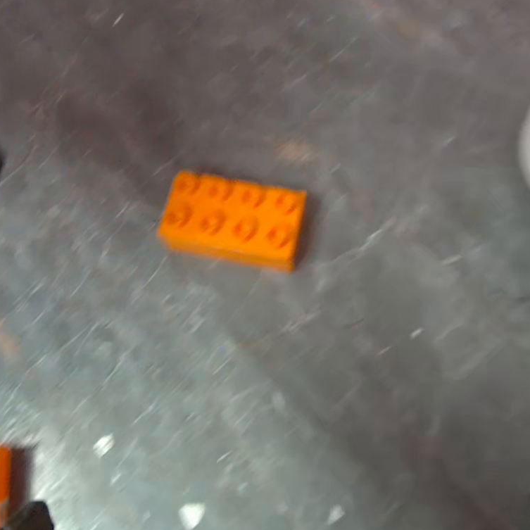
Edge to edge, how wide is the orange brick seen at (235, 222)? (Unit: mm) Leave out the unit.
36
